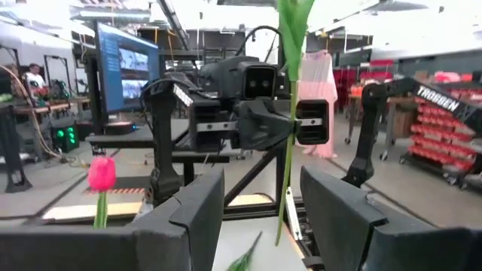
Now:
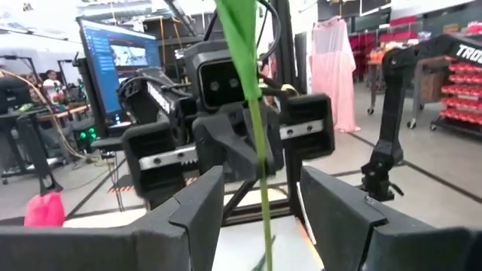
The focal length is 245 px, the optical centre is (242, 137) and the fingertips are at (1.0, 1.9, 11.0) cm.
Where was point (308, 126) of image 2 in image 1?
[312, 121]
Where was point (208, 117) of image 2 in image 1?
[249, 101]
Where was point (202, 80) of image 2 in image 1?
[246, 78]
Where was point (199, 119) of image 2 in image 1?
[242, 101]
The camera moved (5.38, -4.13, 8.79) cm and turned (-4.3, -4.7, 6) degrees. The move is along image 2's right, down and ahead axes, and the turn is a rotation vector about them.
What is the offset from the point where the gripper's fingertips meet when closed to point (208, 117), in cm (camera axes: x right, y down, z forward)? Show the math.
Same point in image 1: (249, 101)
Lens distortion: small
Without the rotation = (249, 101) rotated by (4.3, 4.7, -6) degrees = (265, 80)
Shift in x = 265 - 208 = 57 px
Pixels from centre = 265 - 242 = 23 px
Depth = (focal length * move right - pixels from centre * move ahead) / shift = (245 * 5.38 - 23 * 8.79) / 57 = (1318.1 - 202.17) / 57 = 1115.93 / 57 = 19.6 cm
Right of the camera = (x - centre x) * depth / focal length = (208 - 242) * 19.6 / 245 = -2.7 cm
Down from the camera = (y - centre y) * depth / focal length = (117 - 137) * 19.6 / 245 = -1.6 cm
Offset = (right, down, depth) - fingertips = (-2.7, -1.6, 19.6) - (1.0, 1.9, 11.0) = (-3.7, -3.5, 8.6) cm
Would the fingertips close on that exact spot? no
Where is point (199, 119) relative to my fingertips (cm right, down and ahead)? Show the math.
Same point in image 1: (242, 101)
Lens distortion: small
Without the rotation = (242, 101) rotated by (4.3, 4.7, -6) degrees = (257, 81)
Shift in x = 257 - 199 = 58 px
Pixels from centre = 257 - 242 = 15 px
Depth = (focal length * move right - pixels from centre * move ahead) / shift = (245 * 5.38 - 15 * 8.79) / 58 = (1318.1 - 131.85) / 58 = 1186.25 / 58 = 20.5 cm
Right of the camera = (x - centre x) * depth / focal length = (199 - 242) * 20.5 / 245 = -3.6 cm
Down from the camera = (y - centre y) * depth / focal length = (119 - 137) * 20.5 / 245 = -1.5 cm
Offset = (right, down, depth) - fingertips = (-3.6, -1.5, 20.5) - (1.0, 1.9, 11.0) = (-4.6, -3.4, 9.5) cm
Would the fingertips close on that exact spot? no
